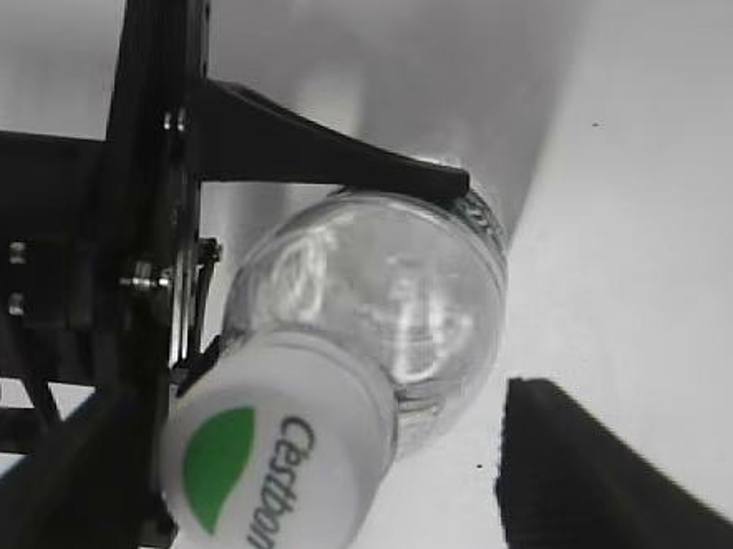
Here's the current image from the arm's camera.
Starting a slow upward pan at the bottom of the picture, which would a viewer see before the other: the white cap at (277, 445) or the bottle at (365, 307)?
the white cap
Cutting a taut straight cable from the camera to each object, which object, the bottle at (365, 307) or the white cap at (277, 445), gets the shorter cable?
the white cap
